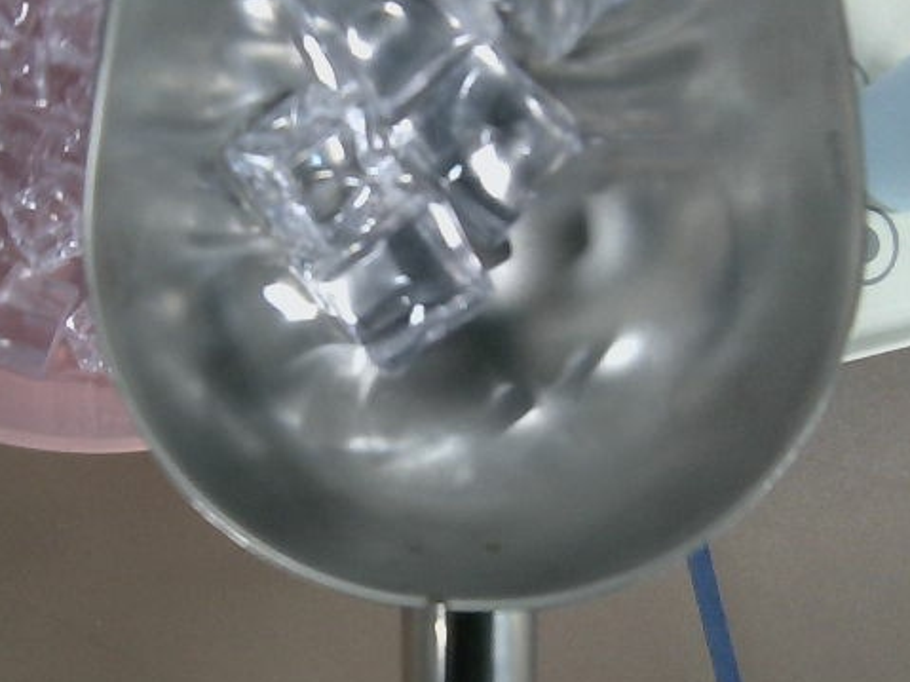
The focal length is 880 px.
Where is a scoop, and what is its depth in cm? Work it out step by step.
Location: (639, 378)
Edge pixels: (120, 387), (827, 387)
Size in pixels = 827 − 120 = 707 px
True size ≈ 10.3 cm
Depth = focal length × true size ÷ size in pixels = 880 × 10.3 ÷ 707 = 12.8 cm
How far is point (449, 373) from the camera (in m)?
0.134
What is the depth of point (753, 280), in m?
0.136
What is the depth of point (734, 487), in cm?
12.3
